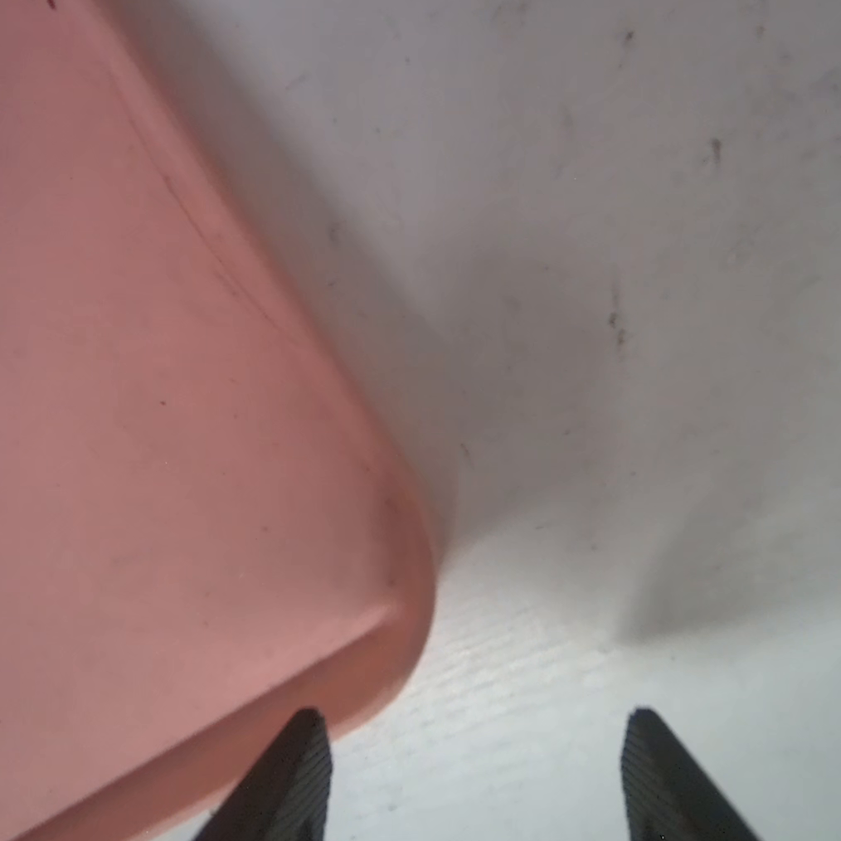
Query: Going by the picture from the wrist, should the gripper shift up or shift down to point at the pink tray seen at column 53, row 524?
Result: Up from the camera's view.
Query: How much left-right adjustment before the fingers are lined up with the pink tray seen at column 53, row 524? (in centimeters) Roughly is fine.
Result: That's 9cm to the left.
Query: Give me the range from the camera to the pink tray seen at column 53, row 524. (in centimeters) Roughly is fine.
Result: It's 12cm away.
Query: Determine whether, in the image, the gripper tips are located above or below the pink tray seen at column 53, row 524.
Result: In the image, the gripper tips are below the pink tray seen at column 53, row 524.
